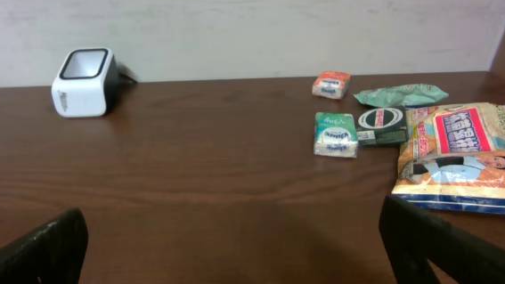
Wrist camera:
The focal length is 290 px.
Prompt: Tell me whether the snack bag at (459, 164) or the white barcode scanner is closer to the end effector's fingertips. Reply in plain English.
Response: The snack bag is the nearer one.

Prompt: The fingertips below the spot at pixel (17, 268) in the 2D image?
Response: No.

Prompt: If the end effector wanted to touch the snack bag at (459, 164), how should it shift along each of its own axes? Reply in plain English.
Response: The gripper should go 24.0 cm to the right, 9.0 cm down and 18.0 cm forward.

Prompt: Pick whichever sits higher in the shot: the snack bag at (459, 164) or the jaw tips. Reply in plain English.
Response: The snack bag at (459, 164) is higher in the shot.

